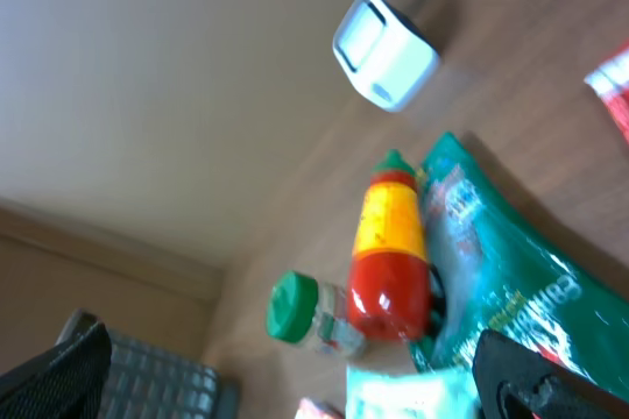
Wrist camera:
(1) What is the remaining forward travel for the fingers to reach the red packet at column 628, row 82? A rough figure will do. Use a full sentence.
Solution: The axial distance from the jaws to the red packet at column 628, row 82 is 15 cm.
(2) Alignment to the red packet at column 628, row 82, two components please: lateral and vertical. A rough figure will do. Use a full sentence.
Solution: The in-plane displacement between the gripper axis and the red packet at column 628, row 82 amounts to 18 cm to the right and 5 cm up.
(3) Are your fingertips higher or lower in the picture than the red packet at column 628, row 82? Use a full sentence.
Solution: The fingertips are lower in the picture.
